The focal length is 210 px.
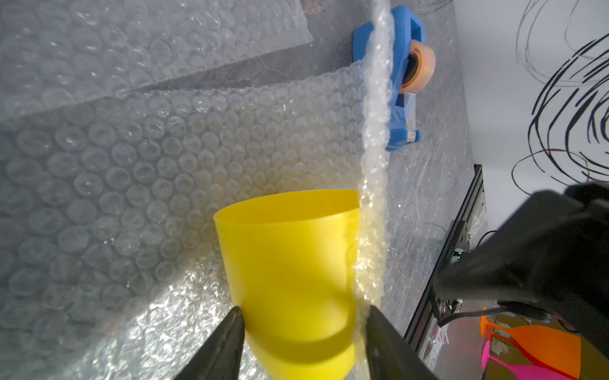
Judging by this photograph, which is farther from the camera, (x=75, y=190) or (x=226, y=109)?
(x=226, y=109)

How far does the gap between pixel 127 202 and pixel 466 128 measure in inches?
24.03

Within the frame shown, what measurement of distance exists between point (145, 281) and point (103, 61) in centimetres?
9.9

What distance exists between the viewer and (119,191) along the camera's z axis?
0.330ft

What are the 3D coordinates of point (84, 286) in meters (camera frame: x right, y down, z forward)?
(-0.097, 0.039, 0.094)

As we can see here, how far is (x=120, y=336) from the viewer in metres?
0.102

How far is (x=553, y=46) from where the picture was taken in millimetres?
390

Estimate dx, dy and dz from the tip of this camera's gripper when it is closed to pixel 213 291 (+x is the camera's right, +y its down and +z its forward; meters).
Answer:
(-0.054, 0.006, 0.035)

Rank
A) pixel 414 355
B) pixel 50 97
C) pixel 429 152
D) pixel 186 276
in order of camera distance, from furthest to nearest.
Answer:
1. pixel 429 152
2. pixel 186 276
3. pixel 50 97
4. pixel 414 355

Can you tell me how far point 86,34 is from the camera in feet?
0.302

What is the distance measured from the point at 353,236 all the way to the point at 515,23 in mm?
594

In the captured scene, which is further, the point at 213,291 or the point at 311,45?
the point at 311,45

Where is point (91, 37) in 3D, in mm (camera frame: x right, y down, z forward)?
(-92, -64, 93)

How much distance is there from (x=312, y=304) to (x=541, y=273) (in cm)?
14.4

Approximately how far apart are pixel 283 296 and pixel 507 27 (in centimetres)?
62.3

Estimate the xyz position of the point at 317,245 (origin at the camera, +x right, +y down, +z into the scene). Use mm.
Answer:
(5, 18, 77)

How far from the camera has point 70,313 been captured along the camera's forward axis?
0.299 ft

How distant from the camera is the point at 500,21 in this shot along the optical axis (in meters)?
0.415

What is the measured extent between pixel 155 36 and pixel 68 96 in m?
0.047

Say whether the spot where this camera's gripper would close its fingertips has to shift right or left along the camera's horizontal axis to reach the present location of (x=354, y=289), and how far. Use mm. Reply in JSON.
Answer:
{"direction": "right", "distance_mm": 21}

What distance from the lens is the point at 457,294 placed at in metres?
0.125

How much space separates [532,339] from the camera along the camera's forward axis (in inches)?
20.98

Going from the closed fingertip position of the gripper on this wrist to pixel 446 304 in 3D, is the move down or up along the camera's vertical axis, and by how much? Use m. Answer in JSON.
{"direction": "down", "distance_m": 0.130}

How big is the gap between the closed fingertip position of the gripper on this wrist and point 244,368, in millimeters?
86

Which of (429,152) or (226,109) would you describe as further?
(429,152)

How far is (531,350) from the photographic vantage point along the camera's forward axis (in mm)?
528

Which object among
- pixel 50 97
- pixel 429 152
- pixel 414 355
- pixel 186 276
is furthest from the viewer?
pixel 429 152
